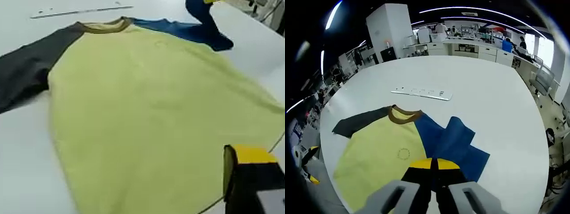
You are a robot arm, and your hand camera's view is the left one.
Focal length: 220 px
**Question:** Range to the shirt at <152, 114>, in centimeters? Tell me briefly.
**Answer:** Close to 30 centimetres.

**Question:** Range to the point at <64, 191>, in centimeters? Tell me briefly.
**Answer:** Close to 20 centimetres.

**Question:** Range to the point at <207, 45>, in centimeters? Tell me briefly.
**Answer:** Close to 45 centimetres.

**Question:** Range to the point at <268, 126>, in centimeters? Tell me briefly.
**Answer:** Close to 31 centimetres.

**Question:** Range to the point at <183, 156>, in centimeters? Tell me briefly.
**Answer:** Close to 26 centimetres.

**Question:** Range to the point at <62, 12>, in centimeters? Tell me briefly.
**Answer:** Close to 49 centimetres.

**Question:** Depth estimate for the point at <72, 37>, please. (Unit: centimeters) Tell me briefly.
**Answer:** Maybe 40 centimetres.

